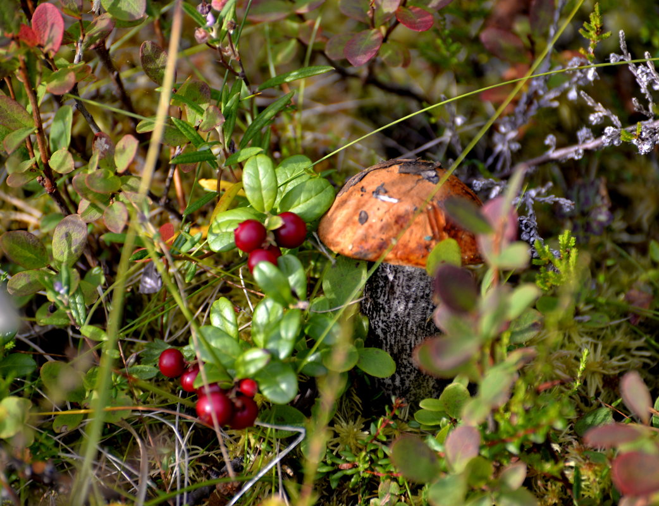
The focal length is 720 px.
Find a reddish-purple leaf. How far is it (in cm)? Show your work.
Position in the image: (444, 354)
Endpoints: (414, 362), (477, 346)
Size in pixels = √((477 - 414)² + (362 - 346)²) = 65 px
Actual size ≈ 1.4 cm
Distance = focal length × actual size / size in pixels = 720 × 1.4 / 65 = 15.5 cm
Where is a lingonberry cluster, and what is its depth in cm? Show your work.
Position in the image: (212, 394)
Endpoints: (159, 359), (254, 419)
Size in pixels = √((254 - 159)² + (419 - 359)²) = 112 px
Actual size ≈ 2.8 cm
Distance = focal length × actual size / size in pixels = 720 × 2.8 / 112 = 18.0 cm
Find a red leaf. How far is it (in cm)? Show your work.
Position in the image: (636, 395)
Endpoints: (627, 373), (647, 424)
Size in pixels = √((647 - 627)² + (424 - 373)²) = 55 px
Actual size ≈ 1.3 cm
Distance = focal length × actual size / size in pixels = 720 × 1.3 / 55 = 17.0 cm
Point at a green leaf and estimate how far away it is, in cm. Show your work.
Position in the image: (295, 76)
Endpoints: (258, 87), (333, 67)
Size in pixels = √((333 - 258)² + (87 - 67)²) = 78 px
Actual size ≈ 2.5 cm
Distance = focal length × actual size / size in pixels = 720 × 2.5 / 78 = 23.1 cm
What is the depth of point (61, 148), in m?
0.21
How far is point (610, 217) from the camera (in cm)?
28.9
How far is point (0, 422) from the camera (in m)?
0.18
